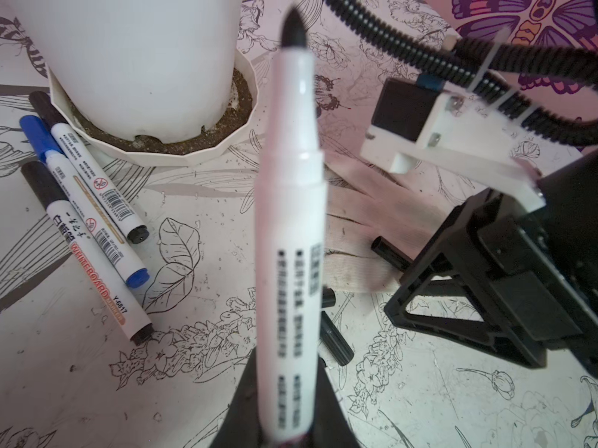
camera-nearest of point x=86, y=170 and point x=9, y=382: Point x=9, y=382
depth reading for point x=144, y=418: 14.0 cm
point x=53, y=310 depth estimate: 14.3 cm
